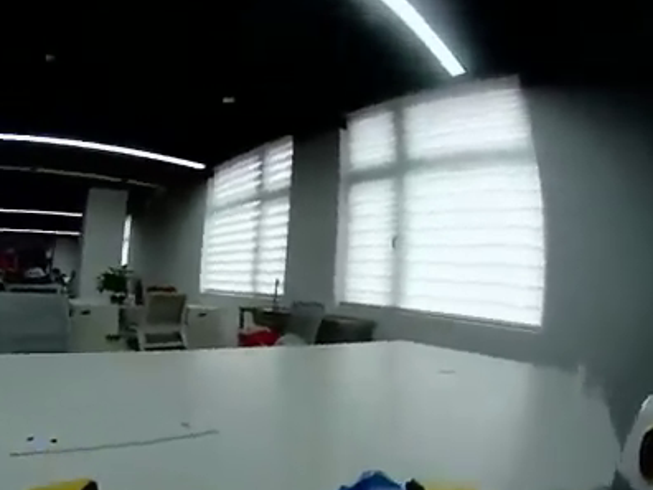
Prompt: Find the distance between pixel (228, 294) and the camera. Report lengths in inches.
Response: Depth: 155.3 in.

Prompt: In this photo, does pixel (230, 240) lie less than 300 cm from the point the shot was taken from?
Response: nope

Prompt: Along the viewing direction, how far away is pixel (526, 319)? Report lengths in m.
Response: Roughly 1.900 m.

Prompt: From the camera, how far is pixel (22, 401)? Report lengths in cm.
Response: The depth is 35.7 cm.

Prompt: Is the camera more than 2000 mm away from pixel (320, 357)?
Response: nope

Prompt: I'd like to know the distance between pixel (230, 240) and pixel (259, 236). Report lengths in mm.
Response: Close to 572 mm.

